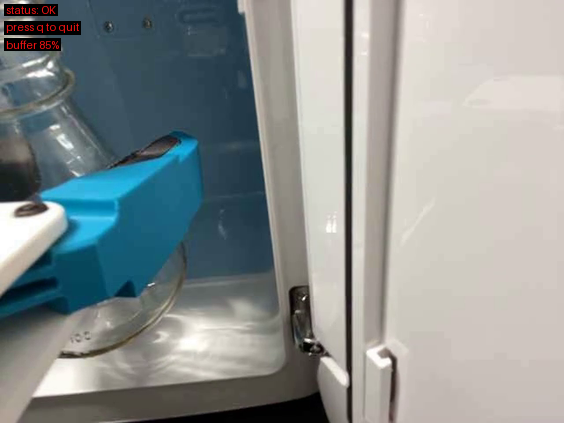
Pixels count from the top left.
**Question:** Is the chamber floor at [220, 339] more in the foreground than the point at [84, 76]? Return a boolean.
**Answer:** True

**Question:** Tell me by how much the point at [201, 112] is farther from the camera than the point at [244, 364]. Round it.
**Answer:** 0.14 m.

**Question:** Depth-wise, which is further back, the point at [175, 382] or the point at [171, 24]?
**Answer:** The point at [171, 24].

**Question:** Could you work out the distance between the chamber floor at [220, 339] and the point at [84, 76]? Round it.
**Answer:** 0.24 m.

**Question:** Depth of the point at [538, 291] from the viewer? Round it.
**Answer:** 0.07 m.

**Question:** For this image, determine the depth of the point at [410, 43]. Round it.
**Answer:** 0.08 m.

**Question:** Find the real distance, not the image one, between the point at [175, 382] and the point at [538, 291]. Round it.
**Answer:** 0.17 m.

